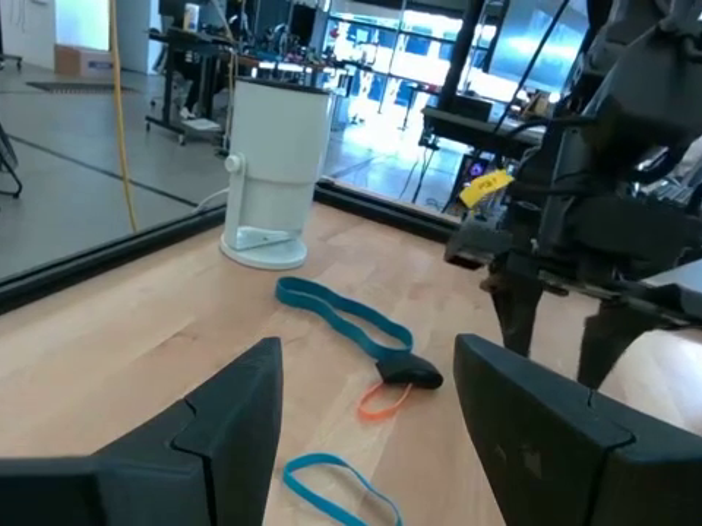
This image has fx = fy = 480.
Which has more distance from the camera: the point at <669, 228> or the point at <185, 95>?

The farther one is the point at <185, 95>.

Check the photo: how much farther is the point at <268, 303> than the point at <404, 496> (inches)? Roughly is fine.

7in more distance.

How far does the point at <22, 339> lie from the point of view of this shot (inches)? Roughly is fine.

Looks like 13in.

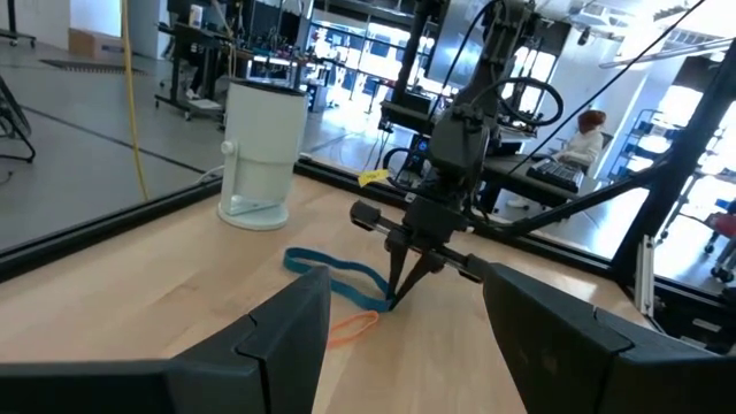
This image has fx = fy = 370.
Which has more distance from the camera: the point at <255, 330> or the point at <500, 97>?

The farther one is the point at <500, 97>.

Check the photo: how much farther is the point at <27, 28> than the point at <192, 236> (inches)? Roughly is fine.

156in more distance.

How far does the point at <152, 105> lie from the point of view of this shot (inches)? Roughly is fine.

Looks like 167in.

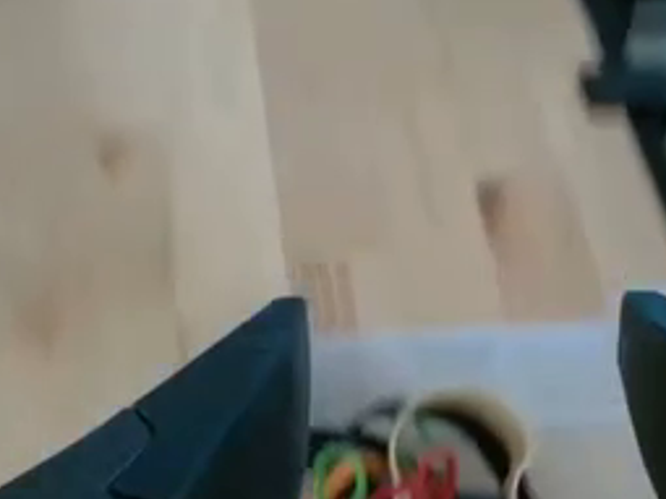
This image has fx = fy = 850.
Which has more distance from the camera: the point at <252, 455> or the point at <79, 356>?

The farther one is the point at <79, 356>.

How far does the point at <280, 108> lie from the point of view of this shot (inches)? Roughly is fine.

Looks like 16in.

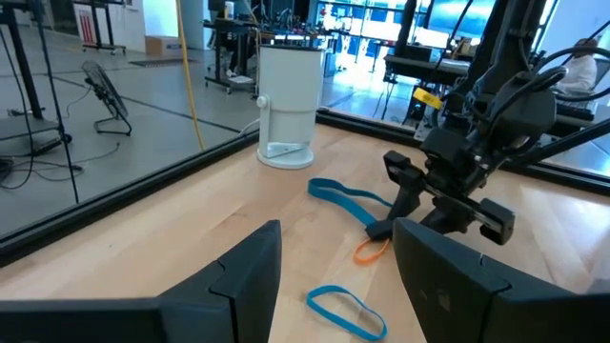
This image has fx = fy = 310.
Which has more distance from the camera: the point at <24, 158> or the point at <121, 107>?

The farther one is the point at <121, 107>.

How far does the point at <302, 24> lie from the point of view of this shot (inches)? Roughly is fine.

Looks like 152in.

